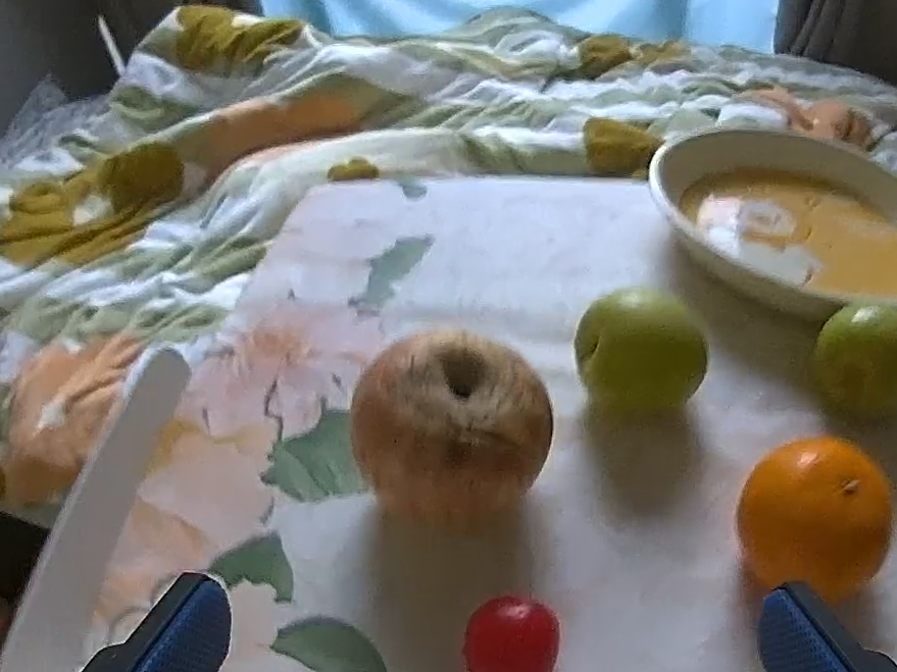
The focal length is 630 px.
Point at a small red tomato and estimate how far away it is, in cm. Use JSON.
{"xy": [509, 644], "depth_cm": 17.9}
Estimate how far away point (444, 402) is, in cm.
19.8
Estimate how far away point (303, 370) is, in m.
0.295
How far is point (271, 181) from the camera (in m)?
0.737
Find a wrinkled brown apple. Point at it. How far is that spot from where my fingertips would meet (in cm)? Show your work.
Where the fingertips would meet: at (496, 565), depth ~ 13.1 cm
Wrinkled brown apple: at (452, 415), depth ~ 19.5 cm
Forward = object depth - fingertip depth = 19.5 - 13.1 = 6.4 cm
Right of the fingertips ~ -1.4 cm
Down from the fingertips ~ -3.1 cm
Distance = sqrt(forward**2 + right**2 + down**2) = sqrt(6.4**2 + (-1.4)**2 + (-3.1)**2) = 7.2 cm
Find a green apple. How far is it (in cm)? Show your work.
Position in the image: (640, 346)
Edge pixels: (575, 349), (706, 349)
Size in the image = 706 - 575 = 131 px
Actual size ~ 5.3 cm
Distance from the camera = focal length * actual size / size in the image = 630 * 5.3 / 131 = 25.5 cm
